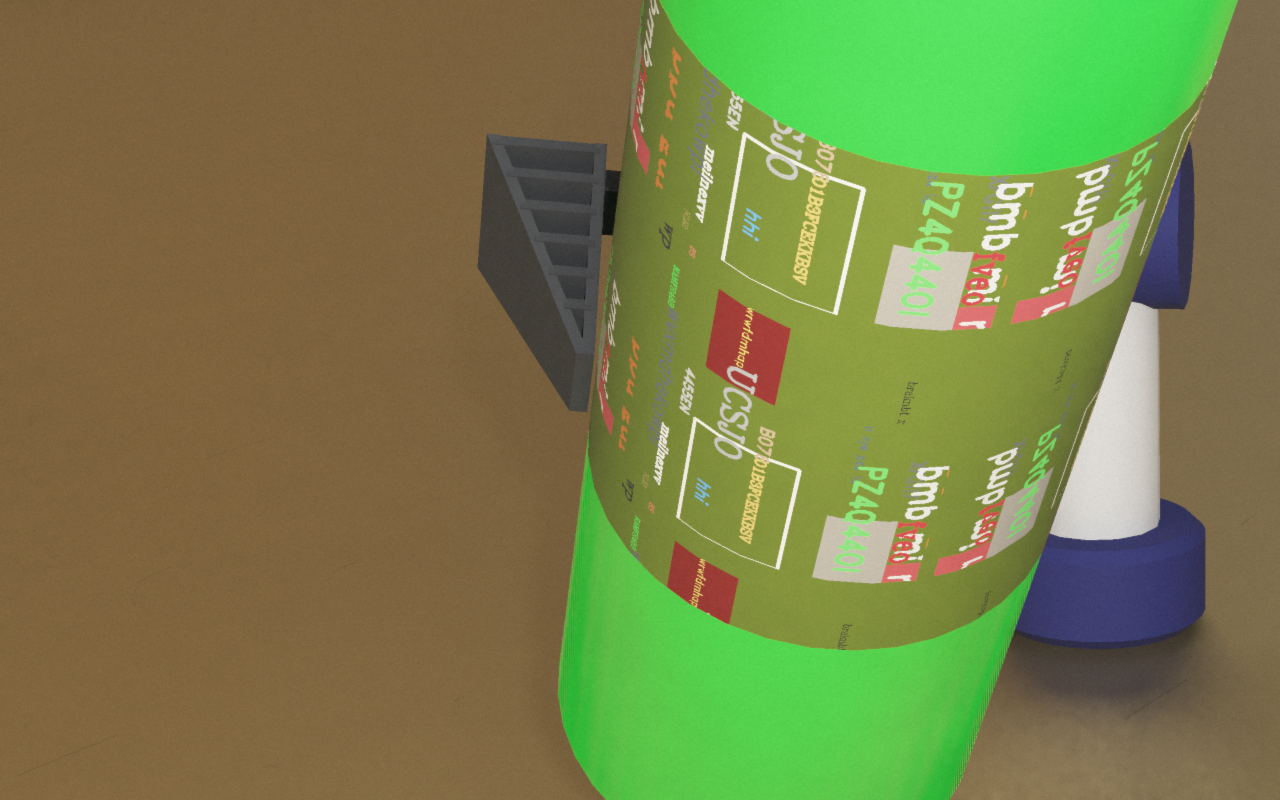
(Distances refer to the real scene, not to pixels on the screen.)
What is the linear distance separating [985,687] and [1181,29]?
170mm

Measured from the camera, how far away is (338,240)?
160.9 centimetres

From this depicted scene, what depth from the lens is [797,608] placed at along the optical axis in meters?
0.43

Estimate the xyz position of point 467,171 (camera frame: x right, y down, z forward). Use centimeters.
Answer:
(-12.5, -16.6, 182.9)

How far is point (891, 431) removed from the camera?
396 millimetres

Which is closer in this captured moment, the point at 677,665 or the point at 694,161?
the point at 694,161

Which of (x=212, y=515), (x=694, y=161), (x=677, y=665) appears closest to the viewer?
(x=694, y=161)

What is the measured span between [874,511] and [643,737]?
92 mm

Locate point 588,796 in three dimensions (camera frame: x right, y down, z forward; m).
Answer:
(-0.016, 0.120, 0.760)

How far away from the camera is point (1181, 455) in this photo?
1.06m

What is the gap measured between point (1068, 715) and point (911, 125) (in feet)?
1.58

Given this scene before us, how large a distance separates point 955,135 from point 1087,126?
19mm

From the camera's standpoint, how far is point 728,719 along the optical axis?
1.515 feet

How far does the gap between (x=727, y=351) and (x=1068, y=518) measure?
481 millimetres

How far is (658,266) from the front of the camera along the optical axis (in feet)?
1.31

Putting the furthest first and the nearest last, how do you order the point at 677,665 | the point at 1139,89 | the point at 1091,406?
1. the point at 677,665
2. the point at 1091,406
3. the point at 1139,89

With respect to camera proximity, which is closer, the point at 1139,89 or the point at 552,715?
the point at 1139,89

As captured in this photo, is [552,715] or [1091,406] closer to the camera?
[1091,406]

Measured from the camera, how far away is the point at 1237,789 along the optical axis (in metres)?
0.74

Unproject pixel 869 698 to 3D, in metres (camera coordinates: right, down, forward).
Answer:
(0.041, 0.054, 0.453)

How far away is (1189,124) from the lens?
1.233 ft

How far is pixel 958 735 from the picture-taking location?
1.591ft
